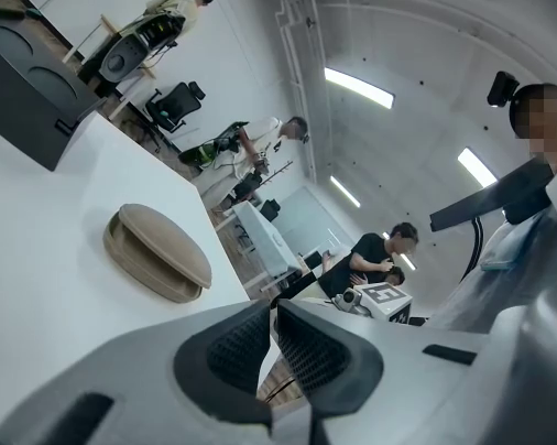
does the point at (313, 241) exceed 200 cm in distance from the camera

yes

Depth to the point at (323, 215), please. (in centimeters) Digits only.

512

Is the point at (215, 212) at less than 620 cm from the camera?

yes

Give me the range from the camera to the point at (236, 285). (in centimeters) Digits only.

41

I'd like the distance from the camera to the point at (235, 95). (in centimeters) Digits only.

264

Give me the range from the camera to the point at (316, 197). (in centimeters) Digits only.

534

